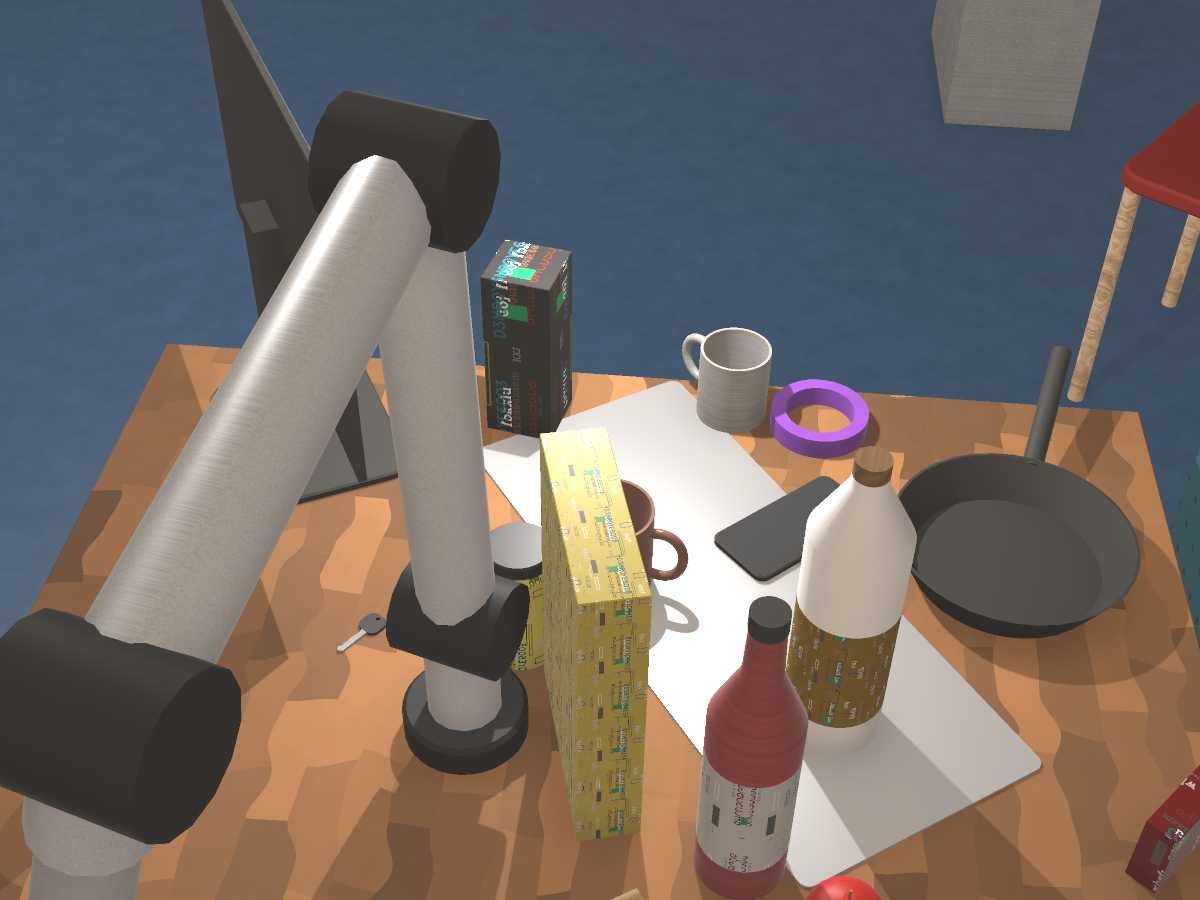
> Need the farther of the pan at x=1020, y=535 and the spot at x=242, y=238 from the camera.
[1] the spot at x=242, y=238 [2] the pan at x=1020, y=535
1
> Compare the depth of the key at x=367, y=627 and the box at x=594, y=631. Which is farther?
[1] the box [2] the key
2
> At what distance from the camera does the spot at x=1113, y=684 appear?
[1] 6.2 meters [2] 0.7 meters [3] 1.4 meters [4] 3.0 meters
3
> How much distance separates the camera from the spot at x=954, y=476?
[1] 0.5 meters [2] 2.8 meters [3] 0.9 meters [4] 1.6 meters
4
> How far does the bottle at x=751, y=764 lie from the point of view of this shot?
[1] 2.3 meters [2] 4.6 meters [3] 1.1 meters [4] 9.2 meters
3
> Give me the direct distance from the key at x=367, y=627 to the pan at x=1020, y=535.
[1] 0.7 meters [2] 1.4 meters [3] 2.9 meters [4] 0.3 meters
1
